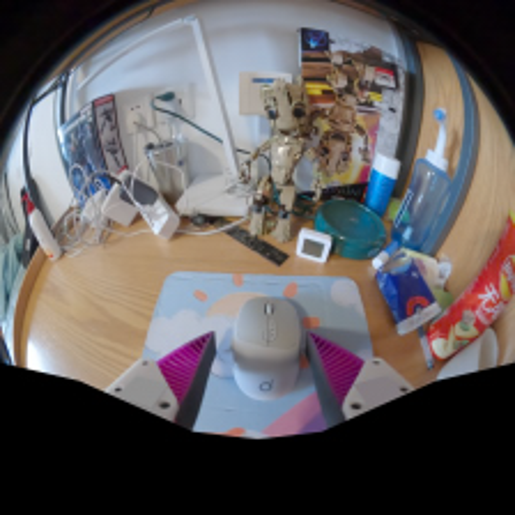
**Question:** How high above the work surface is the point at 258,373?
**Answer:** ~1.5 in

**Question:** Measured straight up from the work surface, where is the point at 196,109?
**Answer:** ~7.2 in

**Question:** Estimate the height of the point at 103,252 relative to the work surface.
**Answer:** ~0.0 in

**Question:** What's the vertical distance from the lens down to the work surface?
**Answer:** ~8.3 in

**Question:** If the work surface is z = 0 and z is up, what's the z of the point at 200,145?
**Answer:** ~3.9 in

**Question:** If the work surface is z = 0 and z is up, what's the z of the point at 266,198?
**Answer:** ~2.2 in

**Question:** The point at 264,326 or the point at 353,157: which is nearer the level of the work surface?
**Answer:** the point at 264,326

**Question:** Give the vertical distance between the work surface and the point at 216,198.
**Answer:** ~0.9 in

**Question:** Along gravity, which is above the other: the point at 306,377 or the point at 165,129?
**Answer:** the point at 165,129

